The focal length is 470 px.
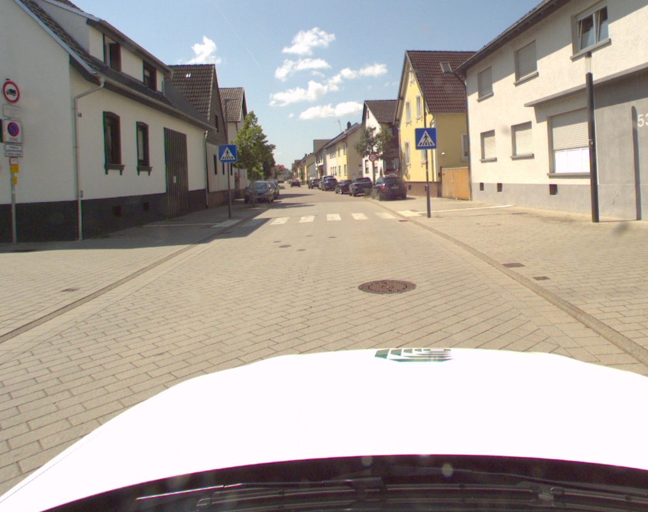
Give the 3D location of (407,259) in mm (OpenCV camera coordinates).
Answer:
(1517, 71, 8199)

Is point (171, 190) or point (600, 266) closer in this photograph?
point (600, 266)

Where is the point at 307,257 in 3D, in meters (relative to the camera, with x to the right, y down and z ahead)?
(-0.23, 0.00, 9.11)

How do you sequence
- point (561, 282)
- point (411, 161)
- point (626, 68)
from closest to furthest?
point (561, 282), point (626, 68), point (411, 161)

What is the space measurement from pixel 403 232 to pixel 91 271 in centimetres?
688

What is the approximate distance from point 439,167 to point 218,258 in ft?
65.9

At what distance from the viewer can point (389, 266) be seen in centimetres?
771

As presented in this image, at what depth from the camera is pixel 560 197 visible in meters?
14.4

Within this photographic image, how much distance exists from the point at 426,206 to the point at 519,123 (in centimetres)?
627

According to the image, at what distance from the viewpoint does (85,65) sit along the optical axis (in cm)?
1329

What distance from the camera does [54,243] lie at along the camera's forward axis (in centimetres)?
1418

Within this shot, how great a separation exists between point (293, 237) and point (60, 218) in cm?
646

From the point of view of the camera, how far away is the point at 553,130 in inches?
575

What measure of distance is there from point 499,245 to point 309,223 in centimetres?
824

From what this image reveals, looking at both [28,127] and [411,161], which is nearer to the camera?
[28,127]

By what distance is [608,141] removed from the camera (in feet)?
37.8

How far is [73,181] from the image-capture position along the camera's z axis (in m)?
14.0

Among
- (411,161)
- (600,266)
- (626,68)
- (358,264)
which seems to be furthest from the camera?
(411,161)

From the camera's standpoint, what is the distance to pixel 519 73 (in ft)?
54.2

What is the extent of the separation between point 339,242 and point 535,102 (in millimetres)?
9081

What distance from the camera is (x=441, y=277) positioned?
6694 millimetres

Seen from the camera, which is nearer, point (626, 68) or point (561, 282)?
point (561, 282)

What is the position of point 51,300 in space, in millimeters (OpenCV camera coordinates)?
(-3682, 522, 7501)
